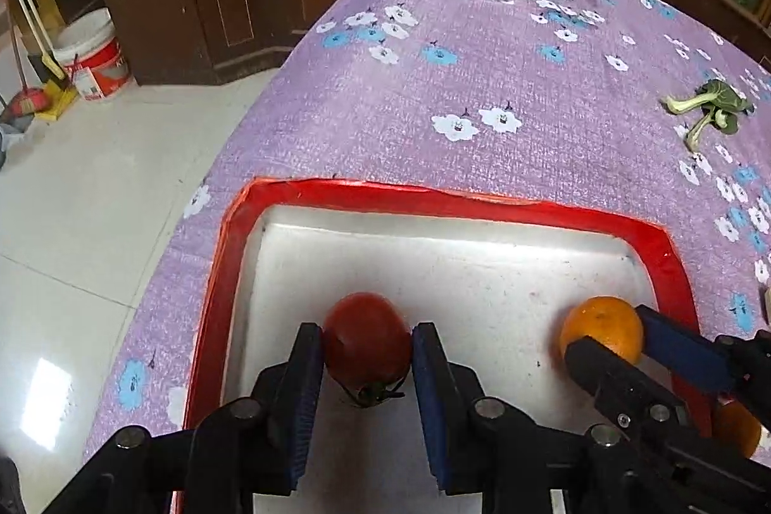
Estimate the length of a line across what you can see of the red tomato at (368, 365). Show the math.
Physical size ~ 3.8 cm
Endpoints: (364, 292), (371, 406)
Apparent size = sqrt((371 - 364)**2 + (406 - 292)**2) = 114 px
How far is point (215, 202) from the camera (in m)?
0.188
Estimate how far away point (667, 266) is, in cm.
15.2
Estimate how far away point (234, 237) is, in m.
0.137
